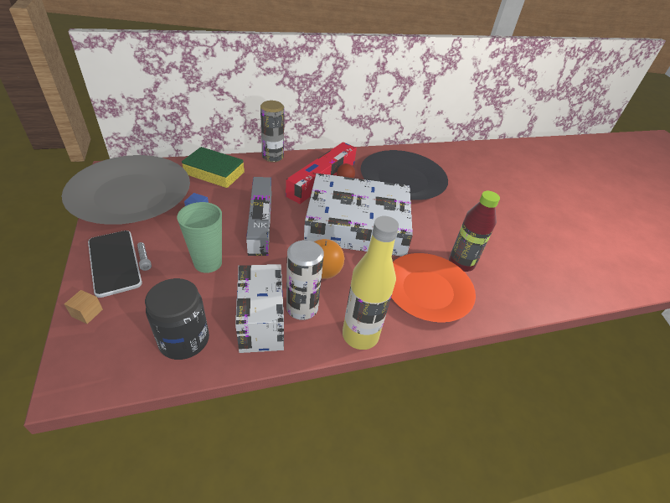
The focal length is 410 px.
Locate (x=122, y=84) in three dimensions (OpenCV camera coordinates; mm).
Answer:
(-516, -406, 998)

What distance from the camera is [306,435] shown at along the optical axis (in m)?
1.18

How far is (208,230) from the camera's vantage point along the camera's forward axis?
0.65m

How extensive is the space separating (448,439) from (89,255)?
3.471ft

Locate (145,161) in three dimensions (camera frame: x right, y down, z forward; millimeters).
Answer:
(-425, -202, 919)

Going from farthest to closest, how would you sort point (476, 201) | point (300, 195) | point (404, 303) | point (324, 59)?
1. point (324, 59)
2. point (476, 201)
3. point (300, 195)
4. point (404, 303)

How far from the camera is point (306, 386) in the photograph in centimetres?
128.4

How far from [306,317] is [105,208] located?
0.48 metres

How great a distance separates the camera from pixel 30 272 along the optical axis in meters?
1.50

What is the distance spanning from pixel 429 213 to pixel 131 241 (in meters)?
0.60

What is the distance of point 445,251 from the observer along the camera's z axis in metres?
0.82

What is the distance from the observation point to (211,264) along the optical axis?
0.71m

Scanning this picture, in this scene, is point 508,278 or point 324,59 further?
point 324,59

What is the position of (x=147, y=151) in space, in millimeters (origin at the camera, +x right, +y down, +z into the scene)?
(-516, -276, 1131)

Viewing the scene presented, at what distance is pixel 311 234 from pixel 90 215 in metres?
0.42

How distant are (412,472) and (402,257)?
702 mm

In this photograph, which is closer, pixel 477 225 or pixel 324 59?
pixel 477 225

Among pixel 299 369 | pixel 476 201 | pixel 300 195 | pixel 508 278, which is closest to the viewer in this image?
pixel 299 369

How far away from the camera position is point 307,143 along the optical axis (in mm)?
1244

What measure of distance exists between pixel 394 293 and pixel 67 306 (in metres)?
0.51

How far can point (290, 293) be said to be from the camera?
0.63 metres

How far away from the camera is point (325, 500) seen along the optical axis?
1.06 metres
